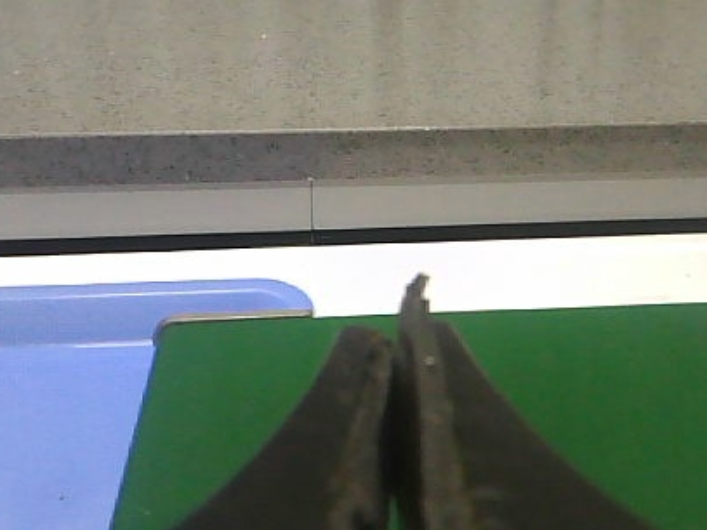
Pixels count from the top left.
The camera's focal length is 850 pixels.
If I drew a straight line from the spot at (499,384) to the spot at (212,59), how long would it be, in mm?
394
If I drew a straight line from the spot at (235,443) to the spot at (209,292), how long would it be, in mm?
164
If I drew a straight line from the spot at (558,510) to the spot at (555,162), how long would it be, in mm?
544
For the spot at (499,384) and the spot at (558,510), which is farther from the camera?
spot at (499,384)
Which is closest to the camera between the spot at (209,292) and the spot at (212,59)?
spot at (209,292)
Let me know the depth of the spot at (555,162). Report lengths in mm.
590
